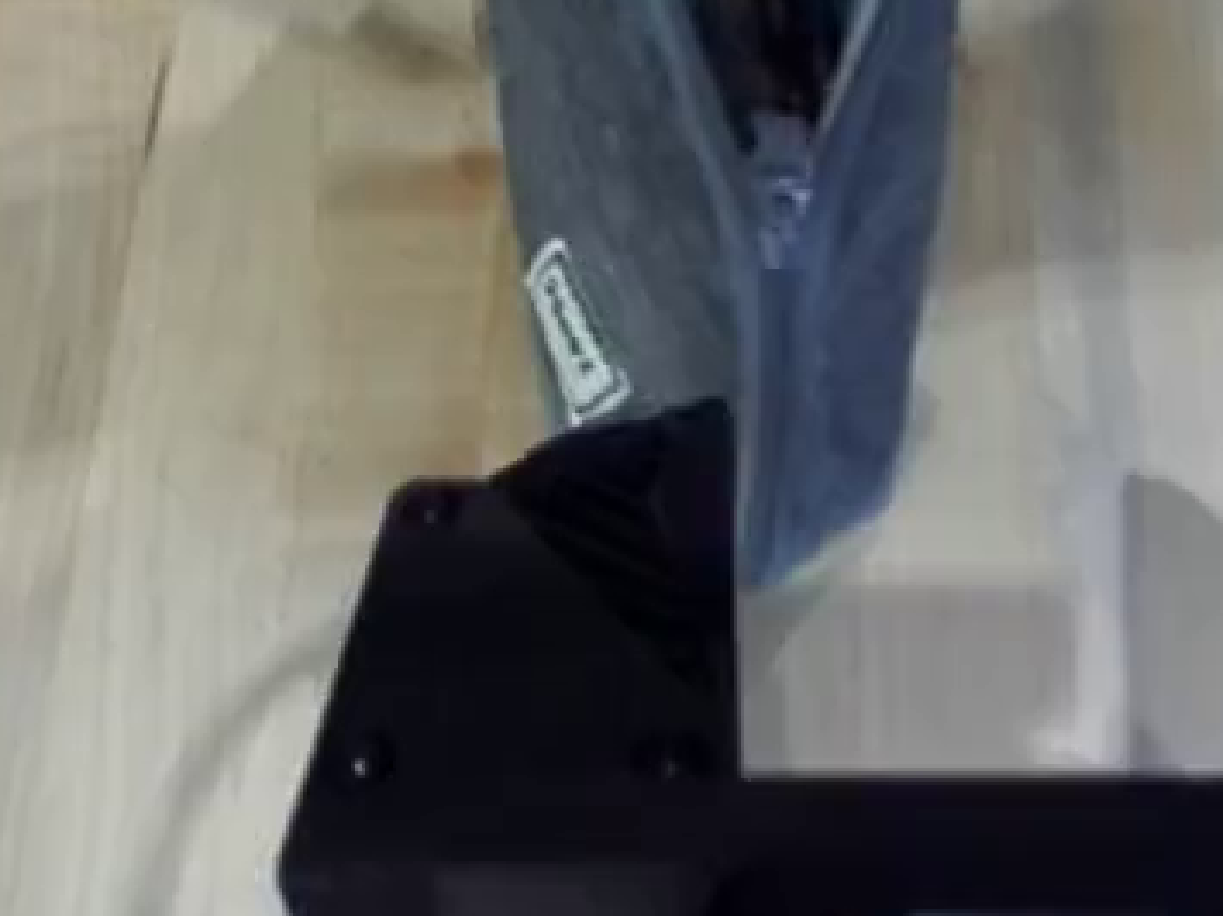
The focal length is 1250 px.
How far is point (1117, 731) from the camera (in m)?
0.284
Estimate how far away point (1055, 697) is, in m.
0.286
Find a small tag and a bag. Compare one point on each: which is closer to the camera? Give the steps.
Small tag: pixel (594, 380), depth ≈ 25.9 cm
Bag: pixel (725, 225), depth ≈ 21.9 cm
Depths: 21.9 < 25.9
Closer to the camera: bag
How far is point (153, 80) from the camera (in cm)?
32.6
